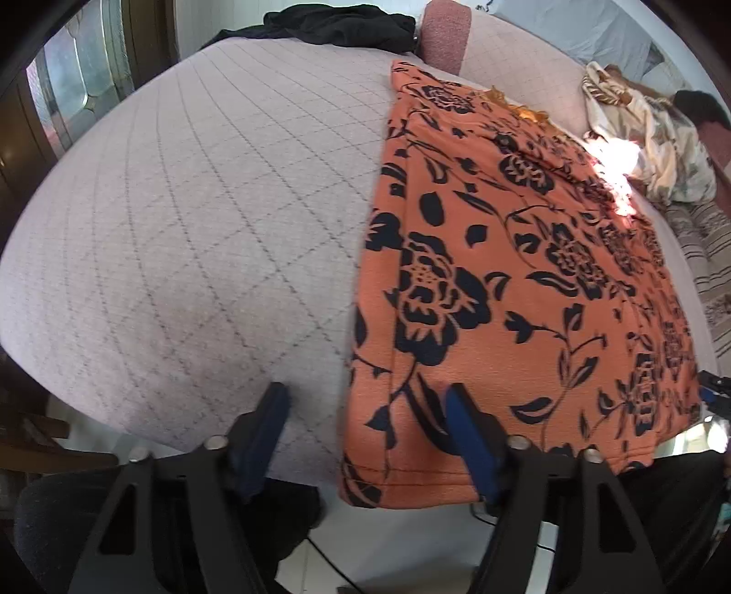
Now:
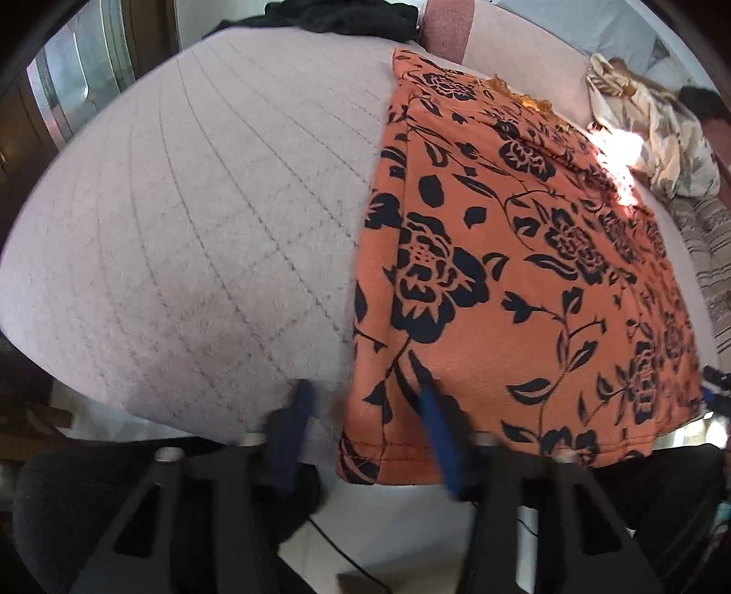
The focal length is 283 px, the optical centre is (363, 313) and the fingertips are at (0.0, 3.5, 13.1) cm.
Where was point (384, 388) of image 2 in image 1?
[387, 413]
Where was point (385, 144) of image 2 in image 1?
[385, 160]
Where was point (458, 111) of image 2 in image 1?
[457, 125]
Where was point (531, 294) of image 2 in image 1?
[532, 313]
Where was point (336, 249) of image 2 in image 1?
[337, 271]
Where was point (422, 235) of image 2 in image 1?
[424, 255]
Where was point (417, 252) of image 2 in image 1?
[419, 274]
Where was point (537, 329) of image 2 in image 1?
[539, 348]
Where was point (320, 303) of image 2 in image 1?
[321, 327]
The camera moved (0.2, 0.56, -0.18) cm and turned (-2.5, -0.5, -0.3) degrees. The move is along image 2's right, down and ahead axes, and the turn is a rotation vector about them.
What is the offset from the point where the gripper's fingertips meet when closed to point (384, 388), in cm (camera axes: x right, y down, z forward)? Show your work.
In image 1: (387, 413)
Lens distortion: too large to triangulate
Estimated depth ≈ 12.1 cm
Right of the camera = (x − centre x) × depth / focal length = (384 − 363) × 12.1 / 283 = 0.9 cm
Down from the camera = (y − centre y) × depth / focal length = (388 − 313) × 12.1 / 283 = 3.2 cm
Offset = (right, down, depth) − fingertips = (0.9, 3.2, 12.1) − (0.0, 3.5, 13.1) = (0.9, -0.3, -1.0) cm
Would the fingertips close on that exact spot? yes
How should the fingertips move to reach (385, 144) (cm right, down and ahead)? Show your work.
In image 1: (385, 160)
Lens distortion: too large to triangulate
Estimated depth ≈ 18.2 cm
Right of the camera ≈ 1.6 cm
Down from the camera ≈ -12.6 cm
Offset = (right, down, depth) − fingertips = (1.6, -12.6, 18.2) − (0.0, 3.5, 13.1) = (1.6, -16.1, 5.1) cm
Would the fingertips close on that exact spot? no
